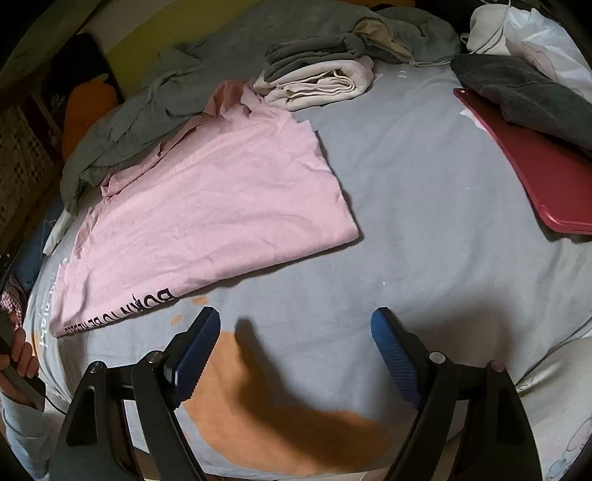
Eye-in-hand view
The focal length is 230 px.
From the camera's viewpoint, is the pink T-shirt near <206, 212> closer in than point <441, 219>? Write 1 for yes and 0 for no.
0
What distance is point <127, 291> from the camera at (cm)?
15.0 centimeters
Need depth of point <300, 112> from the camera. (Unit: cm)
27.1 centimeters
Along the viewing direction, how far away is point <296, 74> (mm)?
263 millimeters
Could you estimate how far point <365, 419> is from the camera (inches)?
3.2 inches
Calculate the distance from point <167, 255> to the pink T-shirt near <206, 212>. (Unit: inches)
1.9 inches
